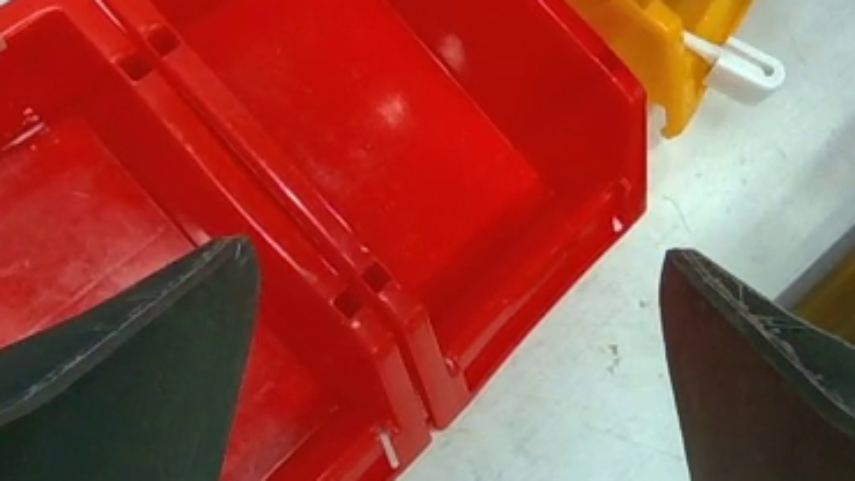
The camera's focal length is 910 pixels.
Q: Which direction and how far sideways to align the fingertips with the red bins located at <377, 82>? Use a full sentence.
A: The left-right offset of the red bins located at <377, 82> with respect to the end effector is 40 mm left.
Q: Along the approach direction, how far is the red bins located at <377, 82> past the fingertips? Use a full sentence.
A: Along where the gripper points, the separation between its tips and the red bins located at <377, 82> is 170 mm.
